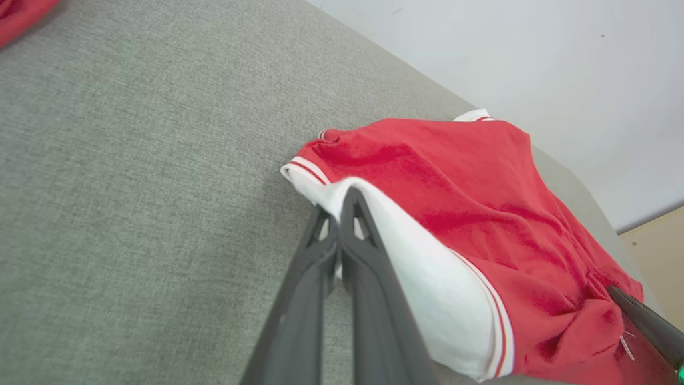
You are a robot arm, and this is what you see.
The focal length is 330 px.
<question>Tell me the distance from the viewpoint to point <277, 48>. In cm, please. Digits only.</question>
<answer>23.2</answer>
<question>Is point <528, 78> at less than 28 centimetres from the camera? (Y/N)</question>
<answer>N</answer>
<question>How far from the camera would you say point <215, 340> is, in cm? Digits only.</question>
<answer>12.6</answer>
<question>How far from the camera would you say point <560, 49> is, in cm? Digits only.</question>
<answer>62.9</answer>
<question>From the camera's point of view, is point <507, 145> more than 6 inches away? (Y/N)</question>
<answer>Y</answer>
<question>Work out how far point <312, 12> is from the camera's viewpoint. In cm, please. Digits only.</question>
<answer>31.3</answer>
